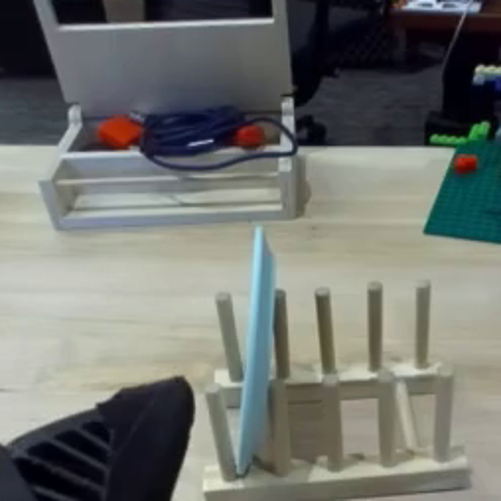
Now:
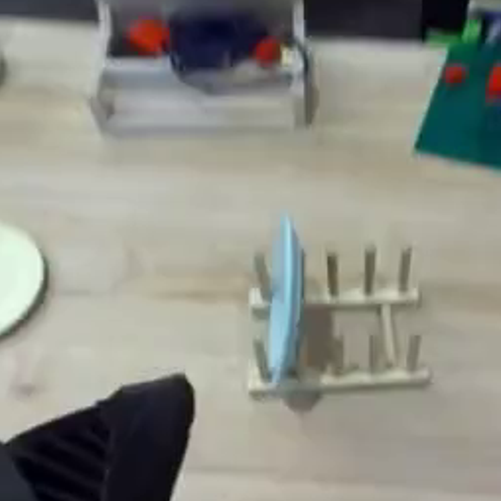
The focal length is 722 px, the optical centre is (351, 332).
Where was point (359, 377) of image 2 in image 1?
[368, 469]
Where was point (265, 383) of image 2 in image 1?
[229, 481]
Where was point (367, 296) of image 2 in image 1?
[375, 372]
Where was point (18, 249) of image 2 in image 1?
out of view
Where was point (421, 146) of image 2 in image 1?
[431, 231]
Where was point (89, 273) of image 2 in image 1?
[9, 365]
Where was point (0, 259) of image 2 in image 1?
out of view
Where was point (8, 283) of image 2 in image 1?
out of view
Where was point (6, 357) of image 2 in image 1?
out of view
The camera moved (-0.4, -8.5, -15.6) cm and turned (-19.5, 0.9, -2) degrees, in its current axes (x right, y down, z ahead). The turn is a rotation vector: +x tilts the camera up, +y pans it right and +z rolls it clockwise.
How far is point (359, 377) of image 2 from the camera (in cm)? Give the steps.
Same point in image 1: (368, 469)
Lens distortion: small
Without the rotation = (368, 469) rotated by (19.5, -0.9, 2) degrees = (356, 221)
Shift in y = 221 - 377 = -156 px
Pixels from centre = 221 - 332 = -111 px
Depth = (focal length * move down - pixels from centre * move ahead) / shift = (722 * (-8.5) - (-111) * (-15.6)) / (-156) = (-6137 - 1731.6) / (-156) = -7868.6 / (-156) = 50.4 cm
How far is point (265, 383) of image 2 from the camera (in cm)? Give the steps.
Same point in image 1: (229, 481)
Lens distortion: small
Without the rotation = (229, 481) rotated by (19.5, -0.9, 2) degrees = (218, 228)
Shift in y = 228 - 383 = -155 px
Pixels from centre = 228 - 332 = -104 px
Depth = (focal length * move down - pixels from centre * move ahead) / shift = (722 * (-8.5) - (-104) * (-15.6)) / (-155) = (-6137 - 1622.4) / (-155) = -7759.4 / (-155) = 50.1 cm
